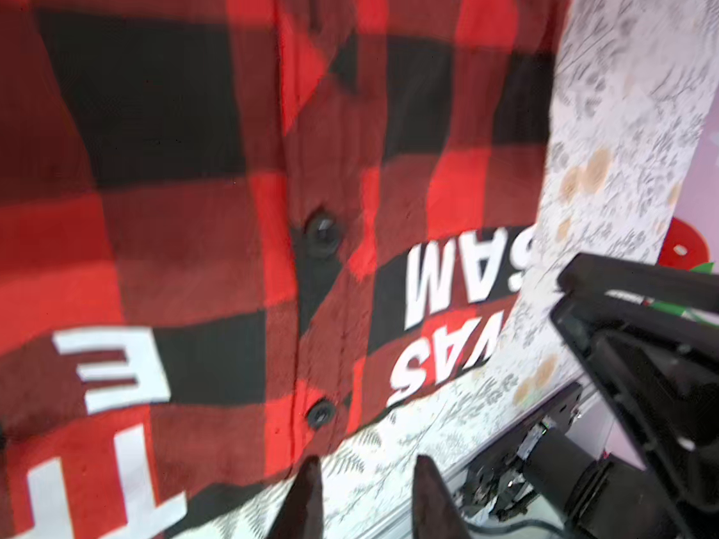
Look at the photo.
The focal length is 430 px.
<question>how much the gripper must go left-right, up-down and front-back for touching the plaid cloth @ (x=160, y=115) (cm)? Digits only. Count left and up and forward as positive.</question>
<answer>[5.1, 6.4, 4.6]</answer>
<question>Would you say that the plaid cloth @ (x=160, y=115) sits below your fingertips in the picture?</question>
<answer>no</answer>
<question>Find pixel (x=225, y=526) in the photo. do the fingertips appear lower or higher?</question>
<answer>higher</answer>
